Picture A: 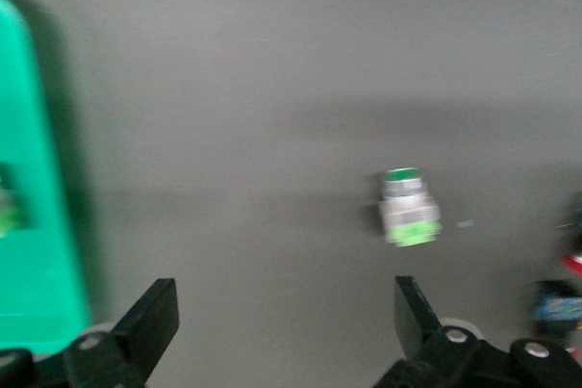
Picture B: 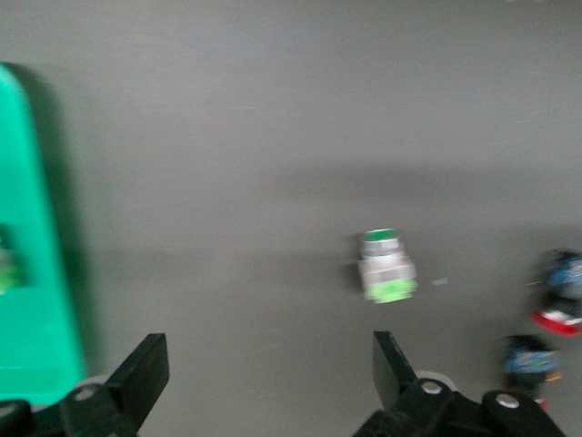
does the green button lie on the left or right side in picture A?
right
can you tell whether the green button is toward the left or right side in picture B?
right
